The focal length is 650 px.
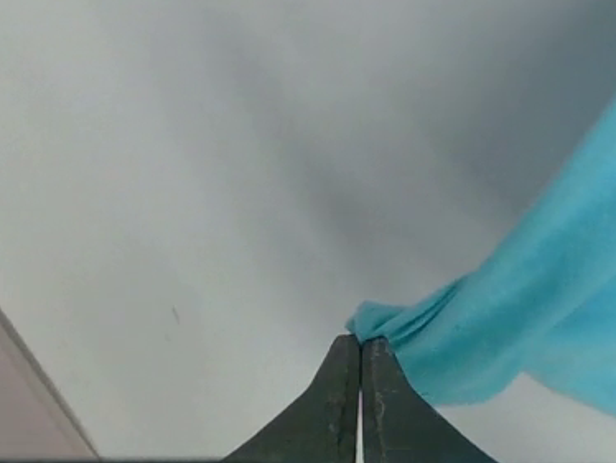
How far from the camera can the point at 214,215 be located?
0.312m

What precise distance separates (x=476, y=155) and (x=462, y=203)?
20mm

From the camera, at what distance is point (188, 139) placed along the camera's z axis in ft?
1.011

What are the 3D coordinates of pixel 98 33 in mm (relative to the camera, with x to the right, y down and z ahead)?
(-97, -92, 316)

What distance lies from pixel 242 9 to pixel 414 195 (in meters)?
0.107

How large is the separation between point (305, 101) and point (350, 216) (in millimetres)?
52

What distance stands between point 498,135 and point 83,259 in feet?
0.743

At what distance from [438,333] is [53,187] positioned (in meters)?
0.259

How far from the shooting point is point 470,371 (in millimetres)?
163

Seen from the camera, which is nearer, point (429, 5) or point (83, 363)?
point (429, 5)

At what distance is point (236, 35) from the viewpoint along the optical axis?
285mm

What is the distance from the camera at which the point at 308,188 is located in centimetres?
28.8

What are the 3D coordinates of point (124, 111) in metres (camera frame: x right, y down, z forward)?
(-0.087, -0.057, 0.320)

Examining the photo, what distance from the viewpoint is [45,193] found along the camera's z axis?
0.354 metres

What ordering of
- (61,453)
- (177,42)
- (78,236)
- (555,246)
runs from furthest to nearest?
(61,453)
(78,236)
(177,42)
(555,246)

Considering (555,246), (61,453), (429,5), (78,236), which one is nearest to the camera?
(555,246)

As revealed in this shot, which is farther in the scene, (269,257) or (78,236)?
(78,236)

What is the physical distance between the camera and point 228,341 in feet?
1.072

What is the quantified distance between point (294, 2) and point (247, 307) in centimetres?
14.0

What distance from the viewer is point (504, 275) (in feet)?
0.496

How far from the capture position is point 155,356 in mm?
349

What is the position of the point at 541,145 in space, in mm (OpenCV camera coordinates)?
(89, -33, 240)

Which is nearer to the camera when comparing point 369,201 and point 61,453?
point 369,201
